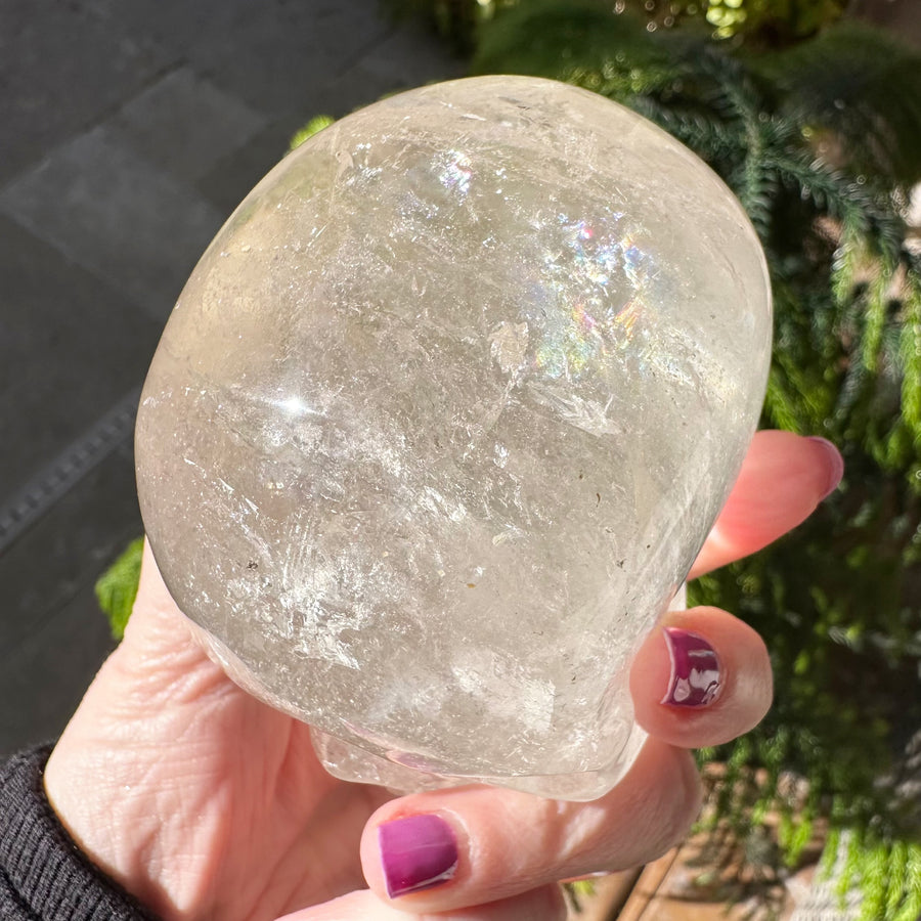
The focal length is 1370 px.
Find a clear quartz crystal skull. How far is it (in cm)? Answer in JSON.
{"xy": [458, 430], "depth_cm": 18.4}
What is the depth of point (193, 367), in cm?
19.3
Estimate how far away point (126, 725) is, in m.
0.25
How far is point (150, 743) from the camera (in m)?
0.25
